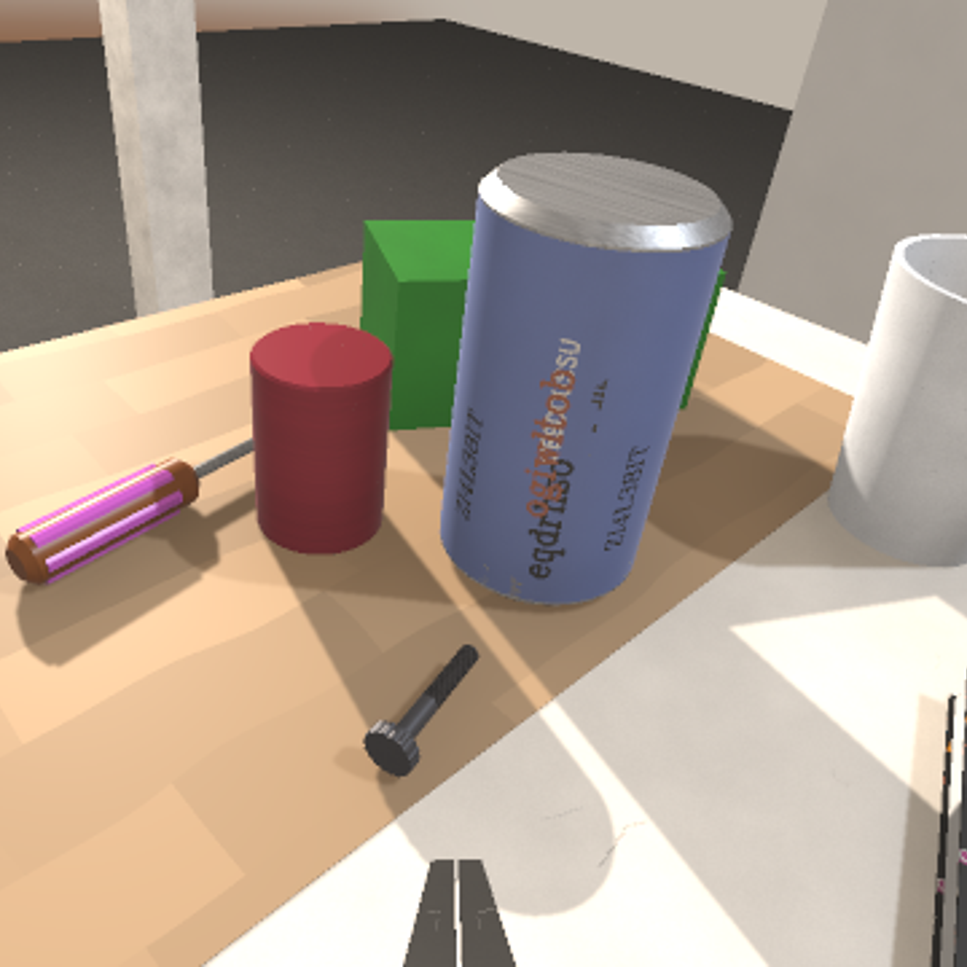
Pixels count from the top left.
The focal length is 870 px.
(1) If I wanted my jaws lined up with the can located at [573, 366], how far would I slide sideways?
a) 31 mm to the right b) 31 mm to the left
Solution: a
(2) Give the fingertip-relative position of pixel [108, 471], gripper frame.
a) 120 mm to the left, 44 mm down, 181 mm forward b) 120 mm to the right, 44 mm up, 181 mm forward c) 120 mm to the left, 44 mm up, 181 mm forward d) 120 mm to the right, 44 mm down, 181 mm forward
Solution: c
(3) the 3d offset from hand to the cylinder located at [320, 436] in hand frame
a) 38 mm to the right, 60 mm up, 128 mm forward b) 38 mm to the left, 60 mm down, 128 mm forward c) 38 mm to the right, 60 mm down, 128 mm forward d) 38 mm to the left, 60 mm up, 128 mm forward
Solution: d
